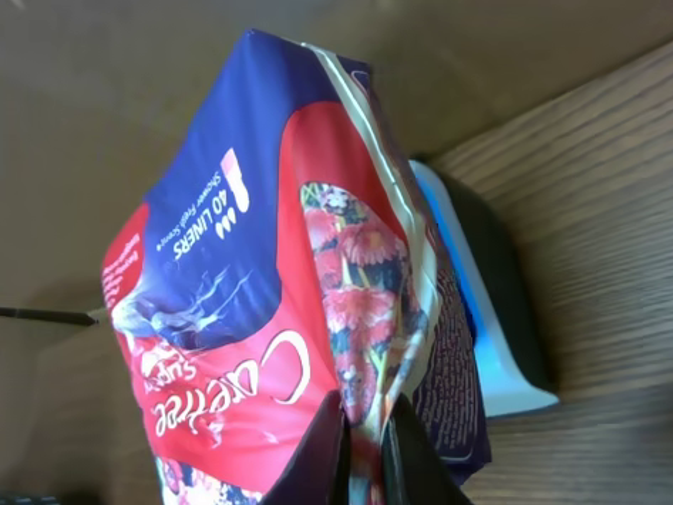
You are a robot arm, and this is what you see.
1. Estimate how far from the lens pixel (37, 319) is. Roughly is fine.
82 cm.
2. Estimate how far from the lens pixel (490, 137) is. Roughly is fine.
27 cm.
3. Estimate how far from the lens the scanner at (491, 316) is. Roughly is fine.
18 cm.
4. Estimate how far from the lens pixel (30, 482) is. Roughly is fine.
73 cm.
